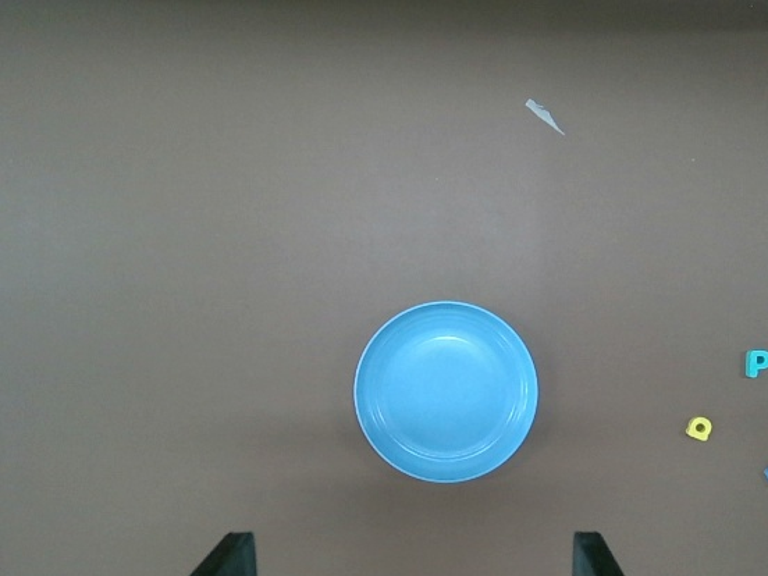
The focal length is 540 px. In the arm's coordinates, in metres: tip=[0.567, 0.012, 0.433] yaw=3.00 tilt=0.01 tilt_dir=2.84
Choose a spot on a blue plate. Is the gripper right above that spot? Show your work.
Blue plate: pixel (447, 381)
Where the gripper would land: (437, 361)
Offset right in the picture ~ 0.010 m
Offset up in the picture ~ -0.023 m
Picture right, in the arm's axes = (cos(yaw), sin(yaw)) = (cos(3.00), sin(3.00)) = (-0.990, 0.141)
Picture up, in the arm's axes = (-sin(yaw), cos(yaw)) = (-0.141, -0.990)
Move = offset right * picture right + offset up * picture up = 0.010 * (-0.990, 0.141) + (-0.023) * (-0.141, -0.990) = (-0.007, 0.024) m
Goal = tip + move = (0.567, 0.012) + (-0.007, 0.024) = (0.560, 0.036) m
Length of the move = sqrt((-0.007)**2 + 0.024**2) = 0.025 m
Lined up (within 0.02 m)? 0.025 >= 0.02, so no
